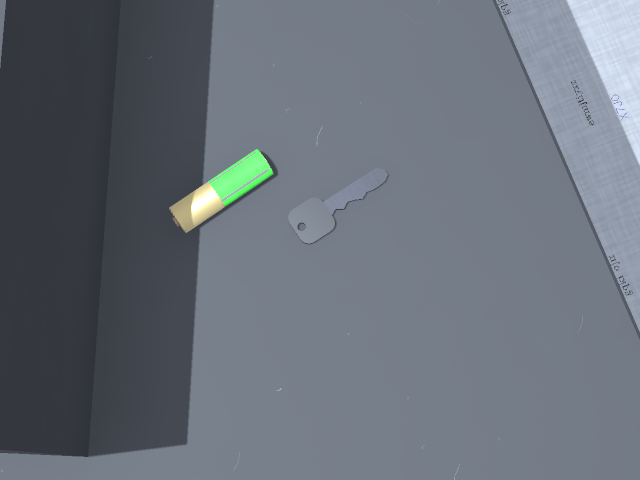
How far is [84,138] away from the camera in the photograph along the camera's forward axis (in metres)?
0.613

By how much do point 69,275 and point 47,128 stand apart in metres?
0.080

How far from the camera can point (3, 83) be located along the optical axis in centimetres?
46.5

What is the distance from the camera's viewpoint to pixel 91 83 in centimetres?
62.4

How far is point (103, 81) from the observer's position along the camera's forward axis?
65.4cm

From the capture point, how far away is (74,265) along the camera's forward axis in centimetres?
60.3

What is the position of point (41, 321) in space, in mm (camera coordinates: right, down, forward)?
(-105, 31, 541)

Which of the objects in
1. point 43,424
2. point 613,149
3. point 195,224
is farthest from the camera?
point 613,149

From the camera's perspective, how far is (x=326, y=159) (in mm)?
679

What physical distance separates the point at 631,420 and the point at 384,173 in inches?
6.37

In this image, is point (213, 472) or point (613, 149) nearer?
point (213, 472)

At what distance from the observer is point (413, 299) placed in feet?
2.190

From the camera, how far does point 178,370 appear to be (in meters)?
0.663

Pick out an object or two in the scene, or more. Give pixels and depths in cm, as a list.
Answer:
- battery (221, 191): 66.2 cm

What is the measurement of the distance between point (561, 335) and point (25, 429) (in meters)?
0.263

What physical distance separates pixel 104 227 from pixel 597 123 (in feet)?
3.349

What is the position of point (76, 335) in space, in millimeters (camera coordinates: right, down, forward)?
(-105, 41, 614)

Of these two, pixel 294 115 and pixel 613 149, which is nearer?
pixel 294 115
